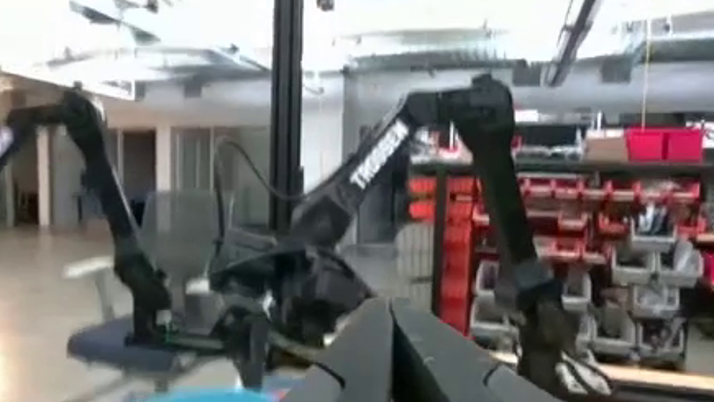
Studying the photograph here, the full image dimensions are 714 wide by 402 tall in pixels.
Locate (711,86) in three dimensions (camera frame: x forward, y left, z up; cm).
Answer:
(432.1, -279.2, 90.3)

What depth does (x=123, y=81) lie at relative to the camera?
186.56 inches

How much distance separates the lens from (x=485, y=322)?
2310 millimetres

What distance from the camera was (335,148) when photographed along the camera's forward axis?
464.4cm

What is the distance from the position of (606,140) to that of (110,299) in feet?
7.311

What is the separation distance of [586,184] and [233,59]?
3.428m

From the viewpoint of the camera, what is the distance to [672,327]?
79.60 inches

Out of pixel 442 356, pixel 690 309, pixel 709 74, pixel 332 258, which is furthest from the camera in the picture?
pixel 709 74

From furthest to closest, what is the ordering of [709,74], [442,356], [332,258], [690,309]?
[709,74] > [690,309] > [332,258] > [442,356]

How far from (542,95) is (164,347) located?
14.353ft

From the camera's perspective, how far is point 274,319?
1.785ft

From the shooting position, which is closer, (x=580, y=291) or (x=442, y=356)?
(x=442, y=356)

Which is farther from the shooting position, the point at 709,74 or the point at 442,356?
the point at 709,74

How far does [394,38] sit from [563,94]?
1499 mm

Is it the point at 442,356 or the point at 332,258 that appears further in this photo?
the point at 332,258

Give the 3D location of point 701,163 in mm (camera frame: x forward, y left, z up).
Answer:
(2011, -1272, 138)

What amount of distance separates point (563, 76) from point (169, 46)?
344.2cm

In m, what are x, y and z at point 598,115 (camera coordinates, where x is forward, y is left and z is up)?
(4.509, -1.995, 0.704)

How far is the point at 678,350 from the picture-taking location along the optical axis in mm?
2028

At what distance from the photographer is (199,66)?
468.7cm

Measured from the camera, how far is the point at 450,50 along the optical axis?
460.4cm

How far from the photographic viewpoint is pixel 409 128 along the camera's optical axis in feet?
2.120

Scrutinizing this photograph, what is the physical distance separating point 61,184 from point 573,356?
4845mm
